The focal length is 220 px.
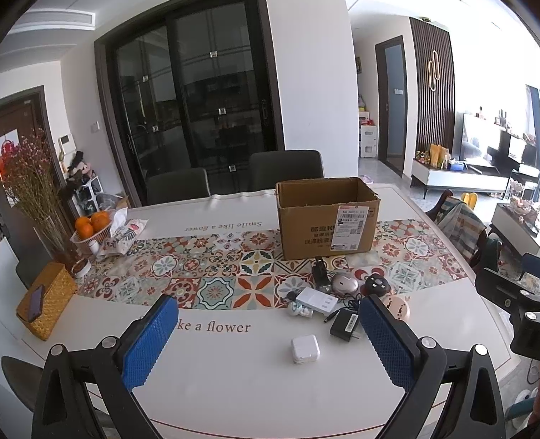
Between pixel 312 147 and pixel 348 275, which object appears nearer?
pixel 348 275

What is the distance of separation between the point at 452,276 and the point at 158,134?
216.9 centimetres

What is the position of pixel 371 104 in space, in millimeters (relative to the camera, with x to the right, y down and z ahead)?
(1820, -2100, 3281)

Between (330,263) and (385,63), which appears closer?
(330,263)

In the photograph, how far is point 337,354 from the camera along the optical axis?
315 mm

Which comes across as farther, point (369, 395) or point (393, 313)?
point (393, 313)

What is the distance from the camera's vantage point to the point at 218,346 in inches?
13.93

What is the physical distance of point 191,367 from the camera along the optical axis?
1.036ft

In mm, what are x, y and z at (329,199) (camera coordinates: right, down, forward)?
(165, -56, 596)

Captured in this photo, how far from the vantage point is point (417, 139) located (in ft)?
7.085

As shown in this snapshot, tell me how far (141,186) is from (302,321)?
2.139 meters

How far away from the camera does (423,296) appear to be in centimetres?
37.8

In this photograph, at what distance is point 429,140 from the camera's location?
2135 mm

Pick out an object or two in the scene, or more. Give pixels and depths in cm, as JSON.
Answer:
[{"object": "white desk", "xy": [235, 384], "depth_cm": 28.7}]

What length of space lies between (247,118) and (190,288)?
1483 mm

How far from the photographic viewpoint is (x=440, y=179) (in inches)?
78.67

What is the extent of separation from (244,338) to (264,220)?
16.40 inches

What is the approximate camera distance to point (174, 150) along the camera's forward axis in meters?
1.779
